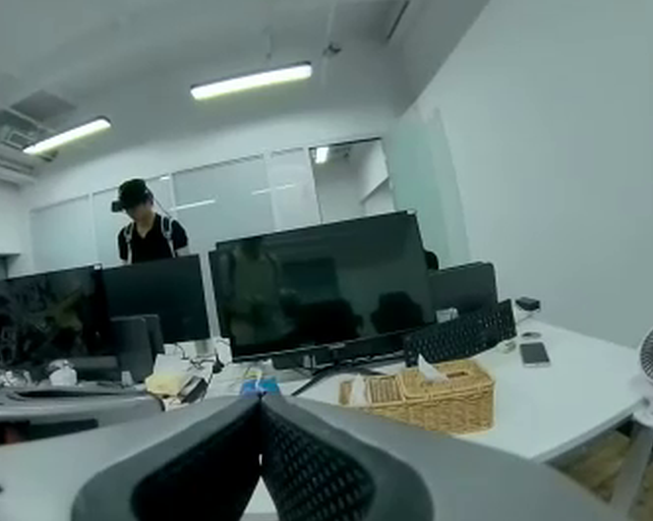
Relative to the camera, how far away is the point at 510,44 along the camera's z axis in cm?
154.5

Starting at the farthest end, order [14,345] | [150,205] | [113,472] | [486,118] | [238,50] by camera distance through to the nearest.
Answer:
1. [238,50]
2. [486,118]
3. [150,205]
4. [14,345]
5. [113,472]

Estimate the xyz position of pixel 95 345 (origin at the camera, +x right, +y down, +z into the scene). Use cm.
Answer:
(-74.8, 29.5, 78.1)

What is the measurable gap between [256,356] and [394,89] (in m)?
3.783

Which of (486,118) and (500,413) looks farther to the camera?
(486,118)

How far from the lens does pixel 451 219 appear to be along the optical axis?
2.708 meters

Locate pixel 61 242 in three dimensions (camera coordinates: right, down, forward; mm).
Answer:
(-3467, -203, 2971)

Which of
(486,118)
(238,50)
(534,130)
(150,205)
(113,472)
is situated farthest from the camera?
(238,50)

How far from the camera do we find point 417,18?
270.0 cm

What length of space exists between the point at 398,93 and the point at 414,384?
3.820m

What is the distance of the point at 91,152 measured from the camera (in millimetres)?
2981

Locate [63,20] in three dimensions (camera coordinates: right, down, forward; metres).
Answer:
(-2.289, -2.226, 1.553)

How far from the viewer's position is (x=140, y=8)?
1.880 metres

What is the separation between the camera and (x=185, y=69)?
2986 mm

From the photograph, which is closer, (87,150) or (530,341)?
(530,341)

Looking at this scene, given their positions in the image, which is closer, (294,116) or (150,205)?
(150,205)

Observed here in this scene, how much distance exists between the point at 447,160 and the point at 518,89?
1073mm

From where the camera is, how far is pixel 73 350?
0.767m

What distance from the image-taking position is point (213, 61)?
297.1 cm

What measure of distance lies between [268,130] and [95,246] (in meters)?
2.656

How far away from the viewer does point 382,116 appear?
3482mm

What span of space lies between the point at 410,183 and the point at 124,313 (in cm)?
296.6

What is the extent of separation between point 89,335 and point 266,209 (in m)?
2.713
